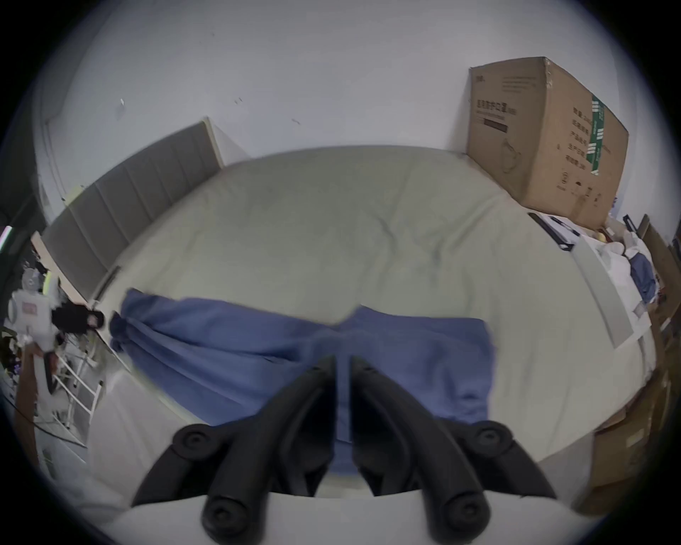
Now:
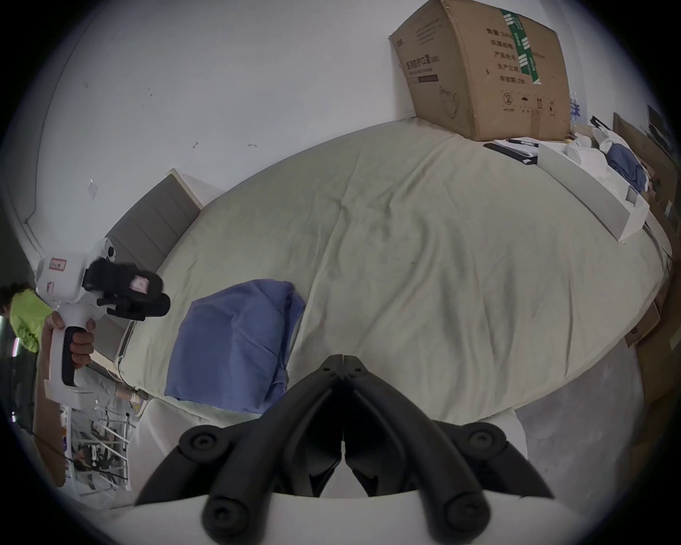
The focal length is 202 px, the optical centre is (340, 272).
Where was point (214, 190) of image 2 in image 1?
[240, 152]
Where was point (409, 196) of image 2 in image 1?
[458, 247]
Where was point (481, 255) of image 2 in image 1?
[511, 336]
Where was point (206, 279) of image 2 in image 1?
[214, 255]
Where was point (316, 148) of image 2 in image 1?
[361, 149]
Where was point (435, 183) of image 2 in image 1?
[483, 242]
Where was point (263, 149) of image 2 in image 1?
[305, 130]
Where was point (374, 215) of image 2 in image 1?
[422, 256]
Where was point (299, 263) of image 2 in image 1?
[334, 282]
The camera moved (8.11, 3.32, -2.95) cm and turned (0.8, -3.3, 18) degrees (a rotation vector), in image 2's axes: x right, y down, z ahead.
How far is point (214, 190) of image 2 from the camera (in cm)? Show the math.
Same point in image 1: (240, 152)
Lens distortion: too large to triangulate
Estimated depth ~ 113.5 cm
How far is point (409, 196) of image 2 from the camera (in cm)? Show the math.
Same point in image 1: (458, 247)
Lens distortion: too large to triangulate
Estimated depth ~ 34.4 cm
